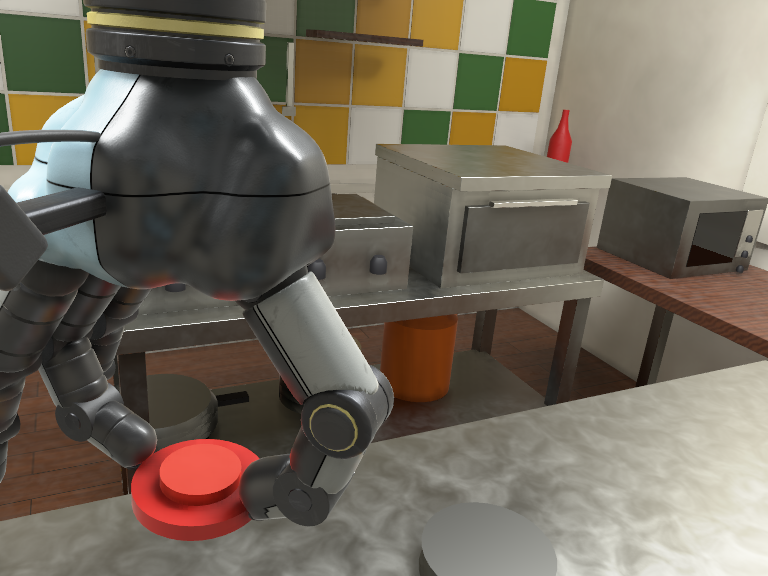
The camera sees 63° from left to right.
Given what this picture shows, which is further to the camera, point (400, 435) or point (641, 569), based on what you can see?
point (400, 435)

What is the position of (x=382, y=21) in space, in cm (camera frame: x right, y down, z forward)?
(-0.7, -130.7, 308.2)

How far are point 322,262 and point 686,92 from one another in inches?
84.90

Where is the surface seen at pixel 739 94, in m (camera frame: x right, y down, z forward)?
(1.507, -0.820, 2.663)

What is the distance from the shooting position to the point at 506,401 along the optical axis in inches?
89.06

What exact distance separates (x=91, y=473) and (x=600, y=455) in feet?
6.238

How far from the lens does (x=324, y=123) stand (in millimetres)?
3140

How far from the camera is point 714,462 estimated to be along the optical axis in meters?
1.135

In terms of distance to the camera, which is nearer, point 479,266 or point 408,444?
point 408,444

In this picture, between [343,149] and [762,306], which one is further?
[343,149]

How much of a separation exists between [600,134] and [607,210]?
1.034 metres

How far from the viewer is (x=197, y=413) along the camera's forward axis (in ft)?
6.094

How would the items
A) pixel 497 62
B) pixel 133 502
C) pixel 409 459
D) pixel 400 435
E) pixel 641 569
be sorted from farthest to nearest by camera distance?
pixel 497 62, pixel 400 435, pixel 409 459, pixel 641 569, pixel 133 502

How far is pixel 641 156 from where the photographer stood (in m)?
3.151

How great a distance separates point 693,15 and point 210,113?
126.52 inches

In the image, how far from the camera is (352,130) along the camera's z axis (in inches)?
126.64

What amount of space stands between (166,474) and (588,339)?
11.667 ft

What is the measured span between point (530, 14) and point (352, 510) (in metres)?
3.189

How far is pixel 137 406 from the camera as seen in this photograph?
153.8 cm

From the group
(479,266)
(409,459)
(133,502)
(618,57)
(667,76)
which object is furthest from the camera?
(618,57)

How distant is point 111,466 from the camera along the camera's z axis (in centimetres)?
233.7

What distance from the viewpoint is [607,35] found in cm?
328.0

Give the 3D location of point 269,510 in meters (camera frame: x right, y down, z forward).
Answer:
(-0.048, 0.093, 0.263)
